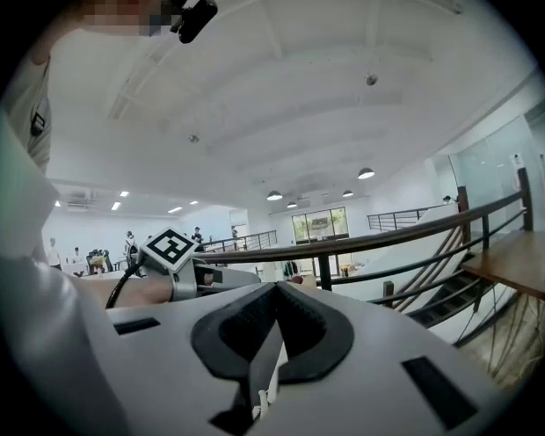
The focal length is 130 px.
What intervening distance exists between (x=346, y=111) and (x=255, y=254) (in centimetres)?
392.7

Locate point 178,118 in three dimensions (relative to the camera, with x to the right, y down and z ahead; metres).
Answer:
(-2.038, -2.135, 2.110)

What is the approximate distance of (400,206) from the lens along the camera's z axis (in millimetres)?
3599

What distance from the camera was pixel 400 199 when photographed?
139.36 inches

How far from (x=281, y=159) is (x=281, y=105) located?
2.177 meters

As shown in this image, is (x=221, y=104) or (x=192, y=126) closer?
(x=221, y=104)

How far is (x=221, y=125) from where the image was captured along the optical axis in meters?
2.701

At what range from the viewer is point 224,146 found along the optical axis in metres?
3.471

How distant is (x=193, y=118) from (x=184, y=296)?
3.514 meters

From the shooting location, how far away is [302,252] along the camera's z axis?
2.381 ft

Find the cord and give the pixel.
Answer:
[263, 404]

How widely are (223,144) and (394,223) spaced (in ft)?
21.497

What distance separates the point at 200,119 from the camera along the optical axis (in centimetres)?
237.0

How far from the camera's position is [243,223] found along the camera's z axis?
6149 mm

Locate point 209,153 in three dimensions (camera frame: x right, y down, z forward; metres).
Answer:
(-1.934, -1.968, 3.616)

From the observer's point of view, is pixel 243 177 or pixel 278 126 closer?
pixel 278 126

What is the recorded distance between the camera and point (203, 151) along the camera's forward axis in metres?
3.454
